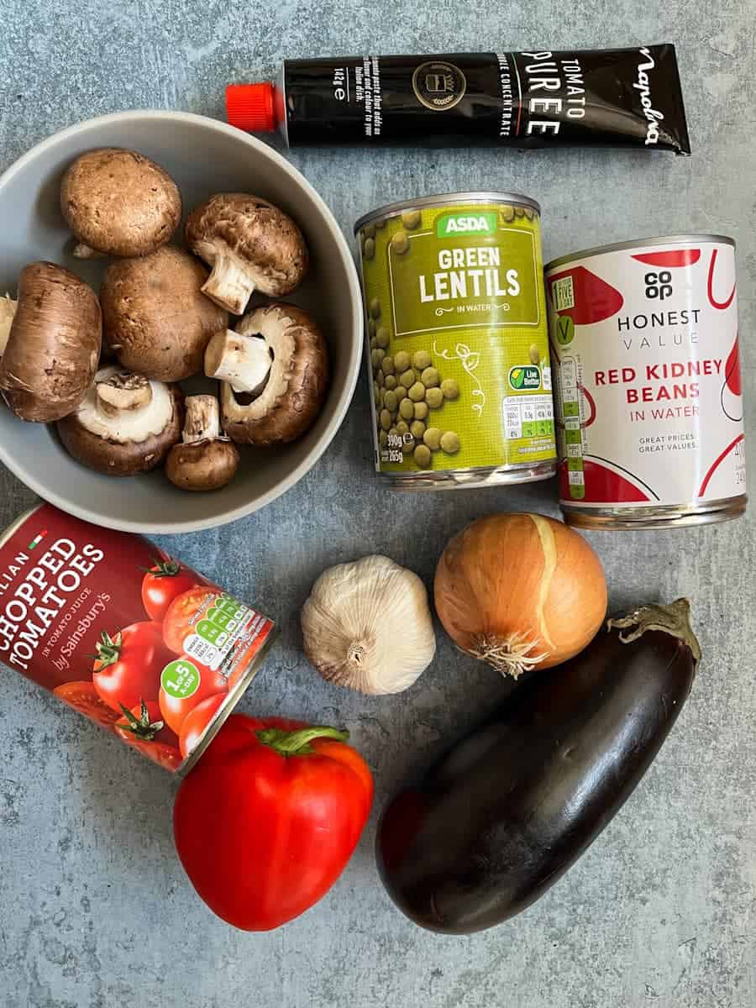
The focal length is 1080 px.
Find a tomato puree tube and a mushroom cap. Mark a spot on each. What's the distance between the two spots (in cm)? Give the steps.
Tomato puree tube: at (475, 101), depth ≈ 42.3 cm
Mushroom cap: at (283, 379), depth ≈ 40.5 cm
Offset across the image ≈ 13.3 cm
Depth offset = 42.3 − 40.5 = 1.8 cm
Straight-line distance = √(offset across the image² + depth offset²) = √(13.3² + 1.8²) = 13.4 cm
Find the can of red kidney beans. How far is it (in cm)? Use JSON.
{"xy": [648, 382], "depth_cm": 39.3}
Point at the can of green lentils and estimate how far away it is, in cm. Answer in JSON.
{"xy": [458, 339], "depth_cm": 39.1}
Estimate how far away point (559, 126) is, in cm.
42.8
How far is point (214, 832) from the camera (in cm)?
41.1
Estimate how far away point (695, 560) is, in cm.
46.1
